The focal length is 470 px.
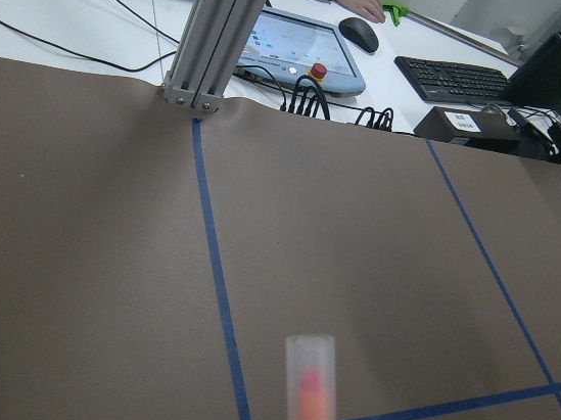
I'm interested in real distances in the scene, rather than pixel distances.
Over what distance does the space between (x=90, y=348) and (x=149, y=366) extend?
4.7 centimetres

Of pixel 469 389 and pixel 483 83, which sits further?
pixel 483 83

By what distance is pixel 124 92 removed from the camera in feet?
1.750

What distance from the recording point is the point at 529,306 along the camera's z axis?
0.629 m

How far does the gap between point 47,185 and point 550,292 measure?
650 mm

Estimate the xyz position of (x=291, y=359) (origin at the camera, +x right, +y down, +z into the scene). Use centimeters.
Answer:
(0.4, 4.8, 15.3)

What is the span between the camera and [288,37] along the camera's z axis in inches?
36.53

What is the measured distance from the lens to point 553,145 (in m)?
1.147

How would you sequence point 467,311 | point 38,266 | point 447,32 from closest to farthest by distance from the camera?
point 38,266, point 467,311, point 447,32

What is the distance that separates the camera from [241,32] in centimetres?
49.7

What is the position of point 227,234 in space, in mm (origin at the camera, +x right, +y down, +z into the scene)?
(-54, 25, 481)

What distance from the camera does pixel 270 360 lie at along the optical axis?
420 mm

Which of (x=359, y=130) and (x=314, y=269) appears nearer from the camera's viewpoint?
(x=314, y=269)

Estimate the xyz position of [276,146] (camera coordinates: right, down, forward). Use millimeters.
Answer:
(-5, -80, 595)

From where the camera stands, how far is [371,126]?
83.0 cm

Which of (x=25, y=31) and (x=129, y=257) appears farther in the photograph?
(x=25, y=31)

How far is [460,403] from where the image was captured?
485 millimetres

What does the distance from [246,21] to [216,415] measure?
1.225ft

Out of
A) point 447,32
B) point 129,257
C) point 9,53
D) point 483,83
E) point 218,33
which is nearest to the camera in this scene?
point 129,257

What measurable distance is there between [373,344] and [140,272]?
24.0 centimetres

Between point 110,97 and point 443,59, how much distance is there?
3.343 ft

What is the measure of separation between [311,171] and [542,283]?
37.2 centimetres

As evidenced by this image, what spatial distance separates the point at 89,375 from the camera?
13.79 inches
